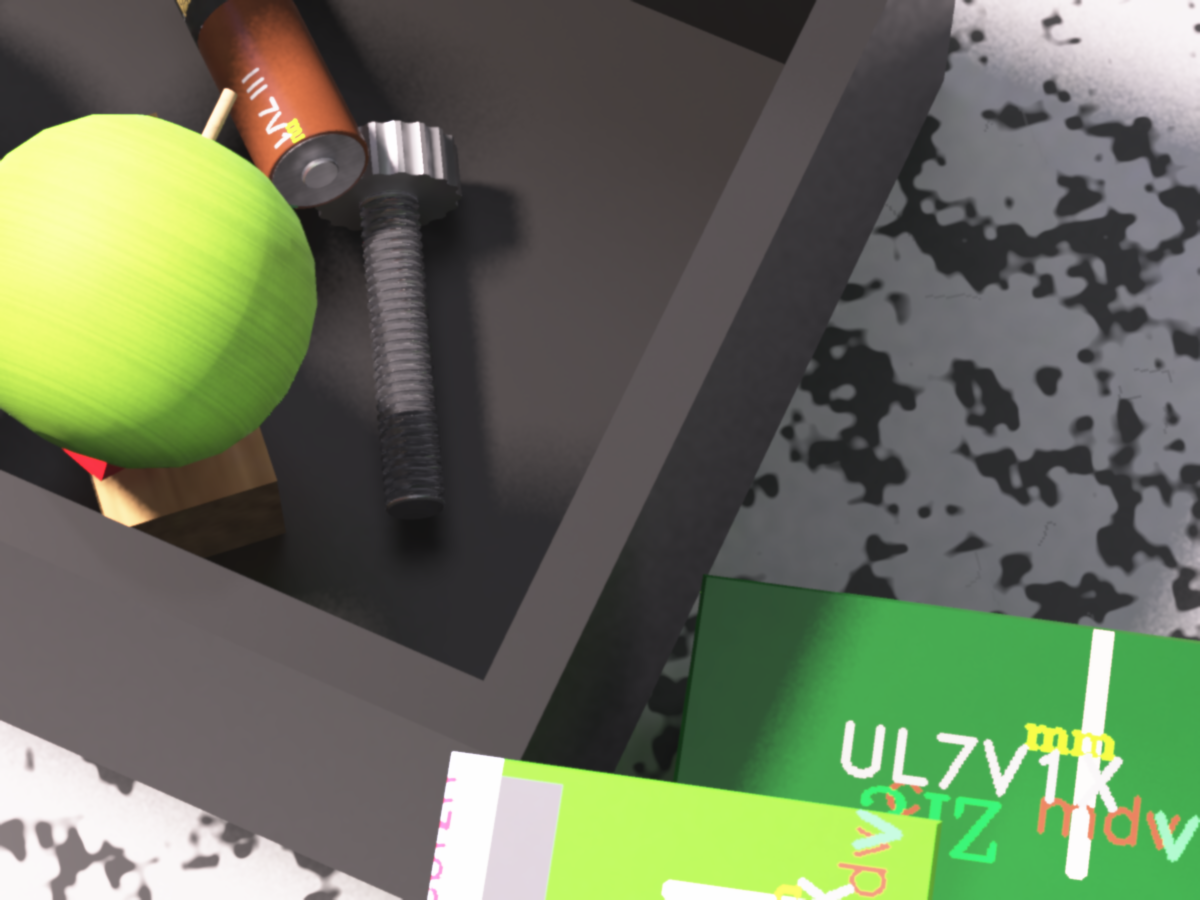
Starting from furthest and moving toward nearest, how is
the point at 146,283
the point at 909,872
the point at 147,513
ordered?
1. the point at 147,513
2. the point at 146,283
3. the point at 909,872

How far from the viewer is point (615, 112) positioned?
40.43 inches

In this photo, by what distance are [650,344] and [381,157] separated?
0.416 ft

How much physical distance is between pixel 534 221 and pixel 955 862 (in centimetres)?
18.6

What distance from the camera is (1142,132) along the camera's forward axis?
102.8 centimetres

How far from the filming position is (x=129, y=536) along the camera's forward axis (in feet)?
2.857

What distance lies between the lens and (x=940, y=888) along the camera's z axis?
89.4cm

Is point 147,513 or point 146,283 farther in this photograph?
point 147,513

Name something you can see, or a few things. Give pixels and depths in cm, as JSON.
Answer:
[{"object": "battery", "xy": [280, 96], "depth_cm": 98.1}]

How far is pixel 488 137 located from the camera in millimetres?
1025

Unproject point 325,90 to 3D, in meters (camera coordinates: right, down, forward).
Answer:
(-0.053, -0.069, 0.984)

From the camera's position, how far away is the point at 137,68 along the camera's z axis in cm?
103.0

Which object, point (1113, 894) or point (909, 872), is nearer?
point (909, 872)

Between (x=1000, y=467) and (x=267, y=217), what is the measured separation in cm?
18.8

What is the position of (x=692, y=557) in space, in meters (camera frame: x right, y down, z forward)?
(0.017, 0.020, 0.962)

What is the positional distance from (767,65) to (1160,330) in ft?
0.314

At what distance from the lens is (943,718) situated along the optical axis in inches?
35.65

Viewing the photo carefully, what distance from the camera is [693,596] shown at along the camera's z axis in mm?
987
